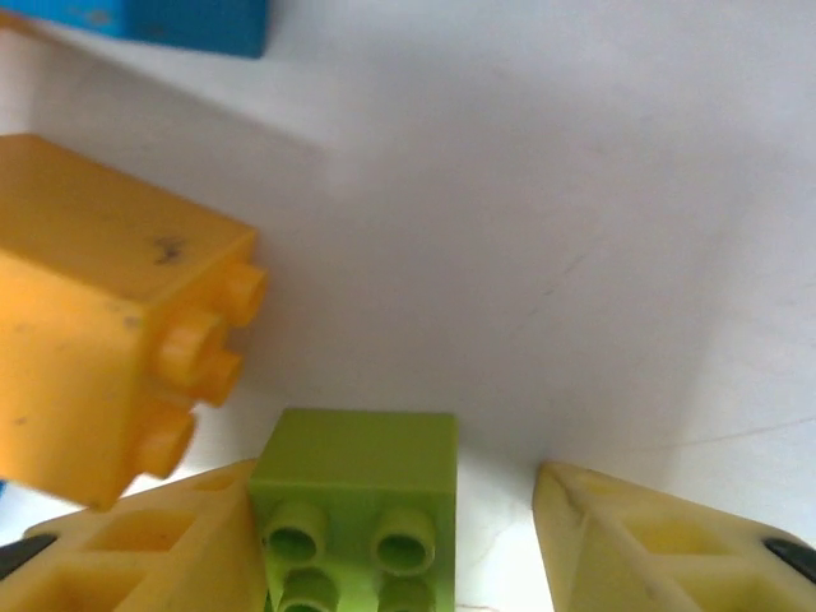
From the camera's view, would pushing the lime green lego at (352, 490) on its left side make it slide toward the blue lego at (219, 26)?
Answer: no
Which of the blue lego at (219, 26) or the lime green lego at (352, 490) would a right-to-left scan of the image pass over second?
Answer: the blue lego
